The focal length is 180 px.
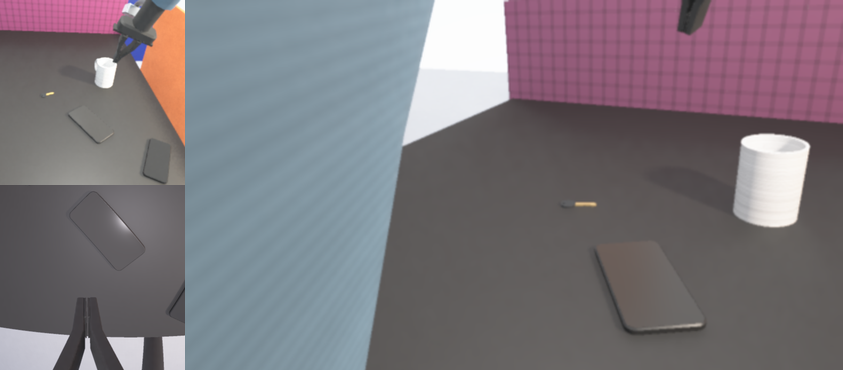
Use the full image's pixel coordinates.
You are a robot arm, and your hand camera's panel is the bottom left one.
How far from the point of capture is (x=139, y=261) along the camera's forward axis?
35.5 cm

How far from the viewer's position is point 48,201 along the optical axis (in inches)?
14.06

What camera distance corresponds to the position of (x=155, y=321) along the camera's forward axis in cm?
39.4

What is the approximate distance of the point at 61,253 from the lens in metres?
0.395

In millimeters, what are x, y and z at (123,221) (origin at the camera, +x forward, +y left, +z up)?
(330, -62, 109)

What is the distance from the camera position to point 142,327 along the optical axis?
41.0 cm

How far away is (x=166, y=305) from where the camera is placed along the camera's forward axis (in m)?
0.373

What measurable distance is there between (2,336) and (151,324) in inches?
72.30

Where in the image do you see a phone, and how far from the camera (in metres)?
(107,231), 0.342 metres

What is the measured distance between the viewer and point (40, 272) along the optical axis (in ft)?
1.409

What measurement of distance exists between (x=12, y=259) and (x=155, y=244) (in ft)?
1.171

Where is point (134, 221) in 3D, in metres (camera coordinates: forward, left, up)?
(0.329, -0.084, 0.109)

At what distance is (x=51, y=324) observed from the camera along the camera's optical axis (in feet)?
1.591
